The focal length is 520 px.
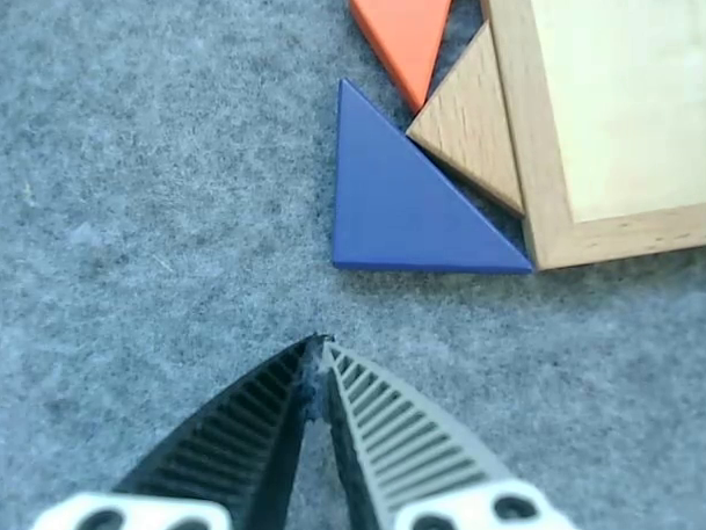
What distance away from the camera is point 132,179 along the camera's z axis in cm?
13.6

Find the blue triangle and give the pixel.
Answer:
(404,205)

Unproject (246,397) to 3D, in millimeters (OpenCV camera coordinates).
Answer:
(-21, 26, 102)

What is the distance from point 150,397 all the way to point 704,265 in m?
0.139

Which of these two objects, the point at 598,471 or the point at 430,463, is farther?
the point at 598,471

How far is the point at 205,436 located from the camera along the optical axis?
0.091 meters

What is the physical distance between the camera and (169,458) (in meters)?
0.085

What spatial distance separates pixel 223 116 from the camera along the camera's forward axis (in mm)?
134

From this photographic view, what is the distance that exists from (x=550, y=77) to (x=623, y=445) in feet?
0.286

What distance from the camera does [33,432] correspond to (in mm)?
137

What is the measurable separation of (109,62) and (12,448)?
105 mm

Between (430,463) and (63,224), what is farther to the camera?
(63,224)

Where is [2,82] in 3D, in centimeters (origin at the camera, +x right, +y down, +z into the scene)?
(-9.4, -4.9, 14.1)

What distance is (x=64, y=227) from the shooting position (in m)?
0.137

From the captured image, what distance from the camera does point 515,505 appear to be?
7.4 cm

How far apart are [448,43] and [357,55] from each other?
23 millimetres

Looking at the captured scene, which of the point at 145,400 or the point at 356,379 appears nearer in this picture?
the point at 356,379

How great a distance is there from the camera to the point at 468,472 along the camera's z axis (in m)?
0.081
